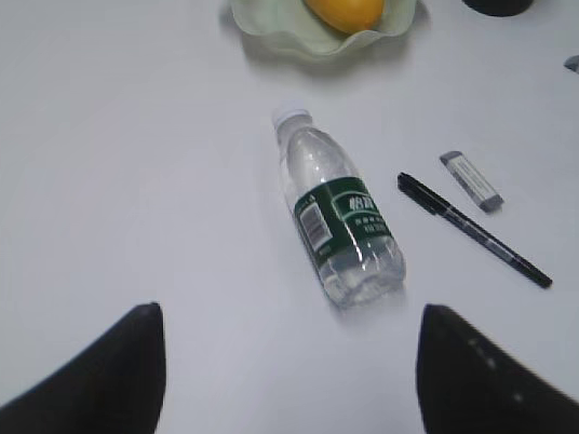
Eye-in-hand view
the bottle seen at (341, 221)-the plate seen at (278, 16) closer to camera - the bottle
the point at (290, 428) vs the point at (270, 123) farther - the point at (270, 123)
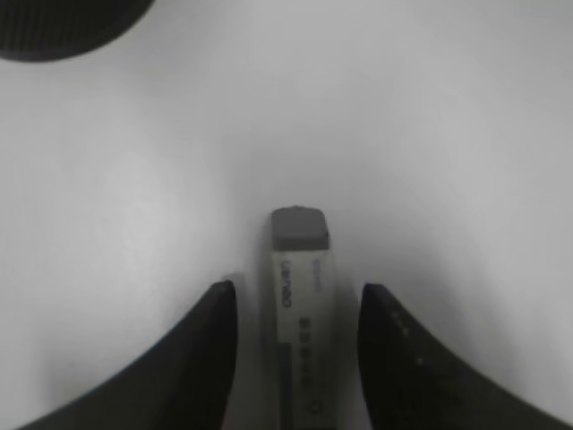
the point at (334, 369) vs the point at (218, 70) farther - the point at (218, 70)
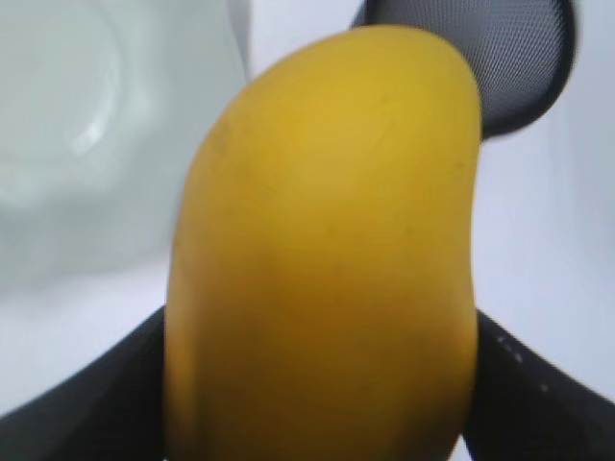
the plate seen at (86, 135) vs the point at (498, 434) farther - the plate seen at (86, 135)
